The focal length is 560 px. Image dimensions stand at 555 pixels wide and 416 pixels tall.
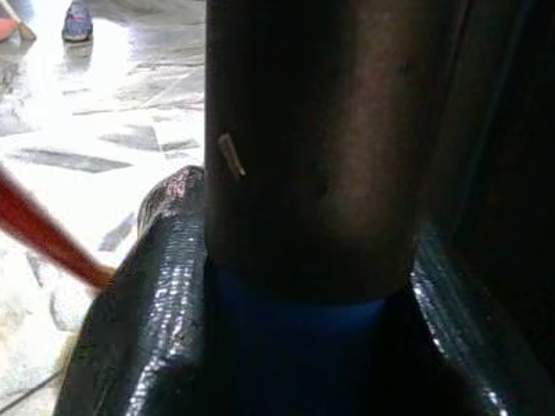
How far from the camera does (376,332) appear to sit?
0.212 feet

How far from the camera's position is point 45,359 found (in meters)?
0.976

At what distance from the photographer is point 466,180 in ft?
2.158

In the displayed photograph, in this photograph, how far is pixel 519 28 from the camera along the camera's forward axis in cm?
54.9

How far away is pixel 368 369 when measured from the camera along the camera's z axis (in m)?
0.067

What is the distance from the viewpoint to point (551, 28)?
56.1cm

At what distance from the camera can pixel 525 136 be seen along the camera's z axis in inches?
25.29

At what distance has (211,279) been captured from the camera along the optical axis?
6.3 centimetres

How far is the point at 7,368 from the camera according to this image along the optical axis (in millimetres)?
953

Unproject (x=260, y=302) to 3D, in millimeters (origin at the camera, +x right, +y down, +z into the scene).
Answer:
(-2, 10, 60)
